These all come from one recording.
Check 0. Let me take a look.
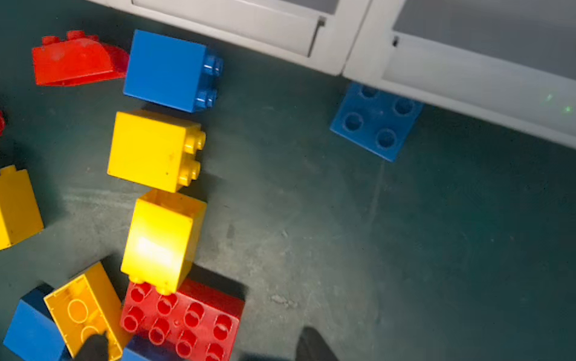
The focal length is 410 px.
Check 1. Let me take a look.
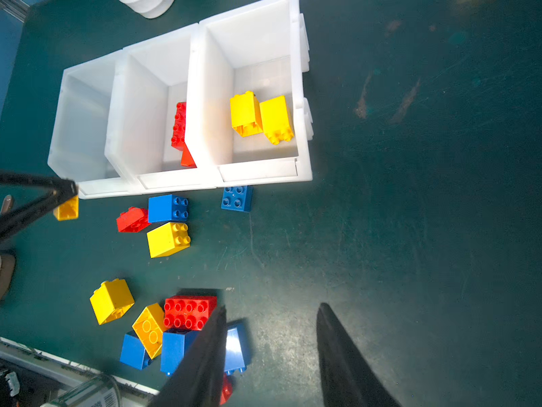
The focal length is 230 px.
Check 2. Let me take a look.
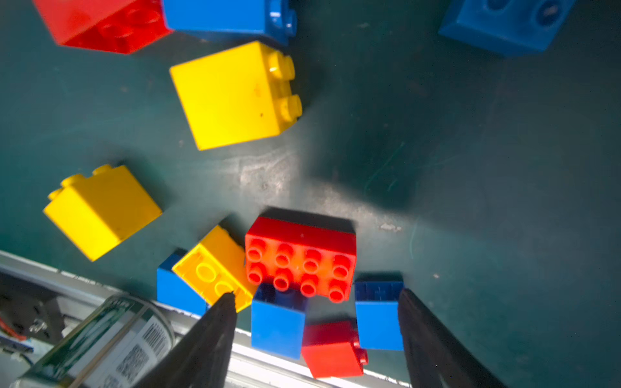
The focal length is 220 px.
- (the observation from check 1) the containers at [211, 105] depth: 27 cm
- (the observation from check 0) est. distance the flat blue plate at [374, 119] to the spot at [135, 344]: 17 cm
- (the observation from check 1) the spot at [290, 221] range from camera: 28 cm
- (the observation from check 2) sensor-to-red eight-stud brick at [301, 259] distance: 12 cm
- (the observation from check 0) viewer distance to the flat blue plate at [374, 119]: 21 cm
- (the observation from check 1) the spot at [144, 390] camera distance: 31 cm
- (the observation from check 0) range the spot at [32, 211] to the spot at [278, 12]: 19 cm
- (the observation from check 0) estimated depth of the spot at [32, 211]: 23 cm
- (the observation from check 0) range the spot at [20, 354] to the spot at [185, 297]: 12 cm
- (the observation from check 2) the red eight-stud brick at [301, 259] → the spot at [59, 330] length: 29 cm
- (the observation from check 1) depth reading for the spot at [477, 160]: 23 cm
